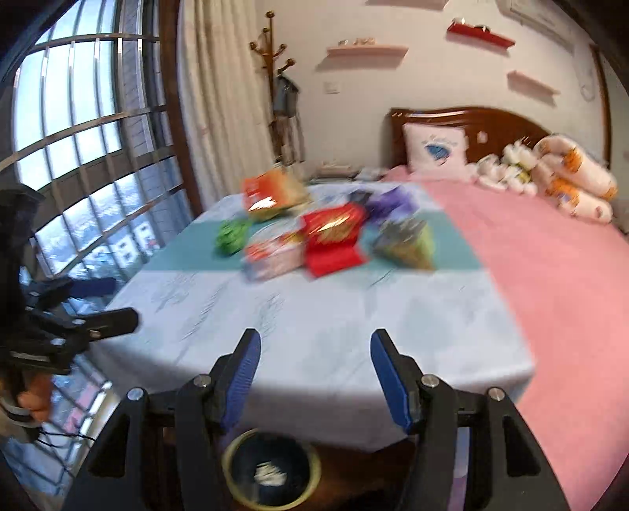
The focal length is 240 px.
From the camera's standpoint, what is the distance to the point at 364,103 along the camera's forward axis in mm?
1244

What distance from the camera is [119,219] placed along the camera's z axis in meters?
0.607

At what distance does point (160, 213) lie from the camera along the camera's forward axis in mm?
804

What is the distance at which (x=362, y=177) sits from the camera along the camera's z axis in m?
1.215

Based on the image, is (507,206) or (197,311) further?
(507,206)

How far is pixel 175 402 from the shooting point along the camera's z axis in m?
0.064

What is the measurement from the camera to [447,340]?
0.217m

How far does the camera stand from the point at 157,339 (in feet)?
0.876

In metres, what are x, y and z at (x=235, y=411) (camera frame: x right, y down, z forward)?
(-0.028, 0.050, 0.071)

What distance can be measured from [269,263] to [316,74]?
1.513 m

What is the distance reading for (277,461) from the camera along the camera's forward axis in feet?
1.995

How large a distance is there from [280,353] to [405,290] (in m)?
0.172

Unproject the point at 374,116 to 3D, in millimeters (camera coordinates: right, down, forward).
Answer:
(384, -990, 1281)

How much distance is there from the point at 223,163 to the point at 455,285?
2.935ft

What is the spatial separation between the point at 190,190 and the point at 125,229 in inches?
14.16

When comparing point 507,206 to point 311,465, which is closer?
point 311,465

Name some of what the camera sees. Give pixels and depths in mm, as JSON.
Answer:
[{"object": "bin", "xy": [271, 469], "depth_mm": 574}]
